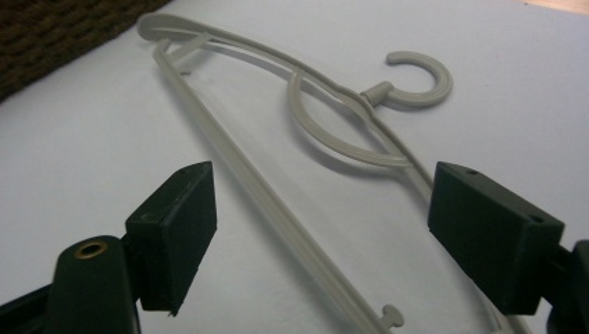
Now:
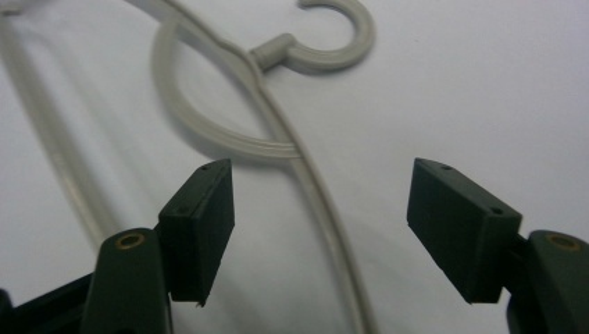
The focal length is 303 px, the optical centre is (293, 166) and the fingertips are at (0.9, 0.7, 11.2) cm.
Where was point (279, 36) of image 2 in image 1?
[380, 83]
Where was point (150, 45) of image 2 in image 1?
[280, 94]
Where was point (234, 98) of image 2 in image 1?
[350, 126]
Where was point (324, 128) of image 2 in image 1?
[425, 147]
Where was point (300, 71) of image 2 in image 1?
[397, 109]
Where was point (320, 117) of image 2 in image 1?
[420, 140]
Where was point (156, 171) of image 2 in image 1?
[292, 180]
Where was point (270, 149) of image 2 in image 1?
[387, 160]
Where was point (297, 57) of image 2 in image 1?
[396, 98]
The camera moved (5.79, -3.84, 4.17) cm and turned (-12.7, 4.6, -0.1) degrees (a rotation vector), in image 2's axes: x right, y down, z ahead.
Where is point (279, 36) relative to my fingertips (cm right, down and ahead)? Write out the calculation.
Match in image 1: (380, 83)
Lens distortion: small
With the camera's turn undone = (380, 83) rotated by (12.7, -4.6, 0.1) degrees = (361, 8)
Parallax in x = 361 − 279 = 82 px
Pixels from centre = 361 − 293 = 68 px
Depth = (focal length × move right − pixels from centre × move ahead) ÷ parallax = (303 × 5.79 − 68 × 4.17) ÷ 82 = (1754.37 − 283.56) ÷ 82 = 1470.81 ÷ 82 = 17.9 cm
Right of the camera = (x − centre x) × depth ÷ focal length = (279 − 293) × 17.9 ÷ 303 = -0.8 cm
Down from the camera = (y − centre y) × depth ÷ focal length = (36 − 166) × 17.9 ÷ 303 = -7.7 cm
From the fingertips = (right, down, depth) − fingertips = (-0.8, -7.7, 17.9) − (0.9, 0.7, 11.2) = (-1.7, -8.4, 6.7) cm
Between the fingers? no
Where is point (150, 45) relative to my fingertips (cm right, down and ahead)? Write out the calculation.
Match in image 1: (280, 94)
Lens distortion: small
With the camera's turn undone = (280, 94) rotated by (12.7, -4.6, 0.1) degrees = (253, 17)
Parallax in x = 253 − 150 = 103 px
Pixels from centre = 253 − 293 = -40 px
Depth = (focal length × move right − pixels from centre × move ahead) ÷ parallax = (303 × 5.79 − (-40) × 4.17) ÷ 103 = (1754.37 − (-166.8)) ÷ 103 = 1921.17 ÷ 103 = 18.7 cm
Right of the camera = (x − centre x) × depth ÷ focal length = (150 − 293) × 18.7 ÷ 303 = -8.8 cm
Down from the camera = (y − centre y) × depth ÷ focal length = (45 − 166) × 18.7 ÷ 303 = -7.5 cm
From the fingertips = (right, down, depth) − fingertips = (-8.8, -7.5, 18.7) − (0.9, 0.7, 11.2) = (-9.7, -8.2, 7.5) cm
Between the fingers? no
